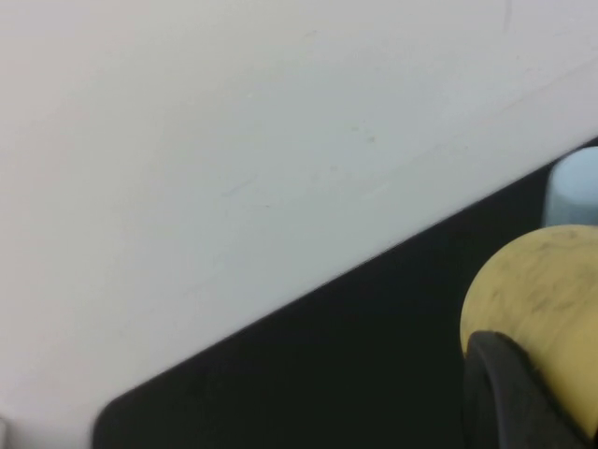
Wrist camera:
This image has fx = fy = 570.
Out of the surface at (407, 196) and the surface at (101, 51), closest to the camera is the surface at (101, 51).
The segment joining the surface at (101, 51) and the surface at (185, 228) has a length of 0.17 metres.
Seen from the camera, the surface at (323, 196) lies at a depth of 0.54 metres.
